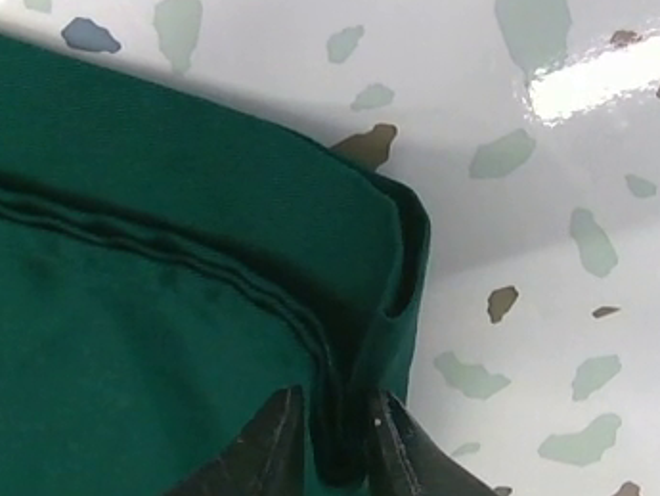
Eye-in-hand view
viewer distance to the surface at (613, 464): 191 millimetres
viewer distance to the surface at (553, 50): 143 millimetres
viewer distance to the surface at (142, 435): 192 millimetres
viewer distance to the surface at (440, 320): 174 millimetres
